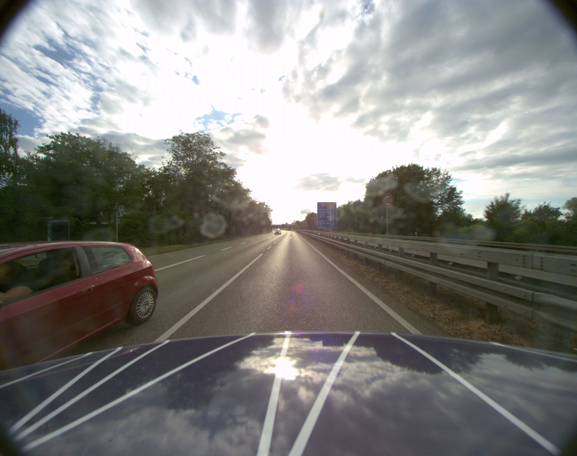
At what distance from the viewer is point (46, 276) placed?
245 centimetres

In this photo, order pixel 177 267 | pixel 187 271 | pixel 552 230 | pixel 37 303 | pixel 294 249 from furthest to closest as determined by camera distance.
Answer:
1. pixel 552 230
2. pixel 294 249
3. pixel 177 267
4. pixel 187 271
5. pixel 37 303

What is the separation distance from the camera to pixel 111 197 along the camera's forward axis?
30111 mm

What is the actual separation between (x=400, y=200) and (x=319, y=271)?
83.5 ft

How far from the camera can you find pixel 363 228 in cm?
5012

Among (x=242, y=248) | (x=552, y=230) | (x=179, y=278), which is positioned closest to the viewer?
(x=179, y=278)

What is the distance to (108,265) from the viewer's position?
10.8ft

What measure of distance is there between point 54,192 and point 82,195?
7.51 ft

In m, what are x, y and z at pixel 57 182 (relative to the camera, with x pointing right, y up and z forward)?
(-27.16, 5.64, 23.72)

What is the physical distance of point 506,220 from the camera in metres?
27.6

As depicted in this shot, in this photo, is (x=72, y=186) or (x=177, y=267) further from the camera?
(x=72, y=186)

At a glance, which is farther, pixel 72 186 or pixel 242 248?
pixel 72 186

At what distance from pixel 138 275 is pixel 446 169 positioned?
35.9m

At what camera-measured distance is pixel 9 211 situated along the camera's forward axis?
65.6 ft

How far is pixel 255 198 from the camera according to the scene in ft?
201

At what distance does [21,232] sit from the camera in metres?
21.0

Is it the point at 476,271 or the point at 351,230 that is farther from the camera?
the point at 351,230

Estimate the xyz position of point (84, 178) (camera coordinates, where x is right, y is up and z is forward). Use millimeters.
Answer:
(-25994, 6561, 25667)

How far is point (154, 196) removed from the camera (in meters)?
53.5

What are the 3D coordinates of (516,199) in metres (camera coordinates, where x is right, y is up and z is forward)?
(31.32, 4.26, 27.93)

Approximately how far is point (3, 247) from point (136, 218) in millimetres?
13922

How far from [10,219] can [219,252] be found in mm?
23607

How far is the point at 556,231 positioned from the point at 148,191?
225 ft
